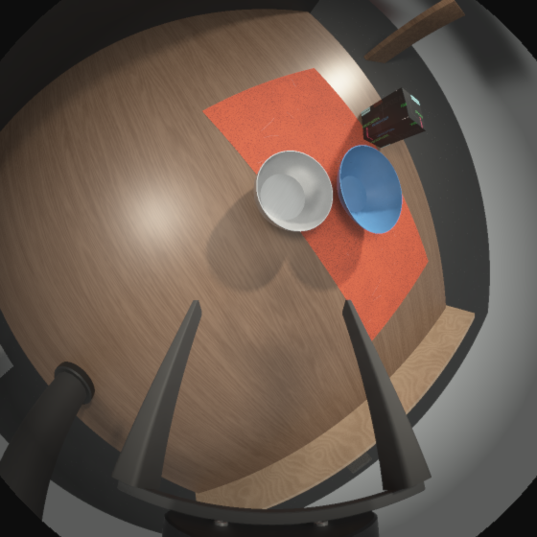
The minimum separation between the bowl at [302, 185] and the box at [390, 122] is 0.191 m.
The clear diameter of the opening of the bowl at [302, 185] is 0.113 m.
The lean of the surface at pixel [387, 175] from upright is 29°.
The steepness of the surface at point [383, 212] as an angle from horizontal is 54°.
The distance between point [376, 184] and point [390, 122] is 0.133 m.
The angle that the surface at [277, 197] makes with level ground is 0°.
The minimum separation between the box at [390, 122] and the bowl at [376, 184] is 0.066 m.
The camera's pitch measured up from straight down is 19°.
